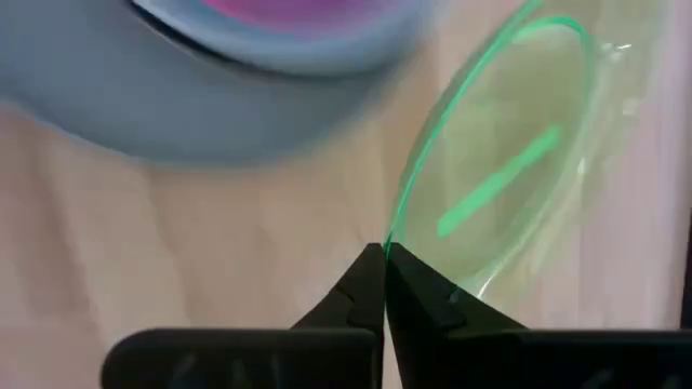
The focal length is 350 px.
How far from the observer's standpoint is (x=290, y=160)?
8.16 inches

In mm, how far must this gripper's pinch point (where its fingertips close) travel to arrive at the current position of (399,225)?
136

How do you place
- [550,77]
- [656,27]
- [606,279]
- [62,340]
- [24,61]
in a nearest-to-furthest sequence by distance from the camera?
[24,61]
[62,340]
[550,77]
[656,27]
[606,279]

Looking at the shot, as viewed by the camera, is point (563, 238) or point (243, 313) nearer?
point (243, 313)

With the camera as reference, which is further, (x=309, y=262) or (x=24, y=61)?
(x=309, y=262)

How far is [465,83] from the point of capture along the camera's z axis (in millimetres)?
238

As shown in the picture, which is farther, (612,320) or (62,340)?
(612,320)

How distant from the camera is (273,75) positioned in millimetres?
190

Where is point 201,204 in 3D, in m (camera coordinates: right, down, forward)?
(-0.081, 0.005, 0.195)

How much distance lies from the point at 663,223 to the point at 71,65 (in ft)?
1.581

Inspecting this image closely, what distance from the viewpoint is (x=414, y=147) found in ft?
0.766

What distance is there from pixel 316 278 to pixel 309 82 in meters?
0.121

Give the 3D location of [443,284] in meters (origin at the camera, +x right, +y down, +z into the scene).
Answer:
(0.021, 0.019, 0.076)

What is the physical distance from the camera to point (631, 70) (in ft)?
0.944

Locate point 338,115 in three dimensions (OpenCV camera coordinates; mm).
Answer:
(-5, -48, 208)

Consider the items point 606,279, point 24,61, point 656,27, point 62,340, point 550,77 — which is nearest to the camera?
point 24,61

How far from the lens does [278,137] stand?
0.197 m

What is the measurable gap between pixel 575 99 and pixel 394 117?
16.0cm

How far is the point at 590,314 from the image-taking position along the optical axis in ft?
1.087

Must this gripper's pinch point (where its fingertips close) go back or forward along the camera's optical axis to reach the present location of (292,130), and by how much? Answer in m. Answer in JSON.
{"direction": "forward", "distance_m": 0.090}

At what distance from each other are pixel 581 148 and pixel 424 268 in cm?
27.1

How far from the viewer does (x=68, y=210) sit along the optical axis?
0.574 feet

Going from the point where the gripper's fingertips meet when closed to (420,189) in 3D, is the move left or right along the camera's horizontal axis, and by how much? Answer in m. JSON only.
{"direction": "right", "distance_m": 0.040}

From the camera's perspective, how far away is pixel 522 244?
0.933 feet

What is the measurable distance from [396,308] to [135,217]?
0.160 metres

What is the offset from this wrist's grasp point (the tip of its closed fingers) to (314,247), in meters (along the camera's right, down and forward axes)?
(-0.032, 0.015, 0.114)
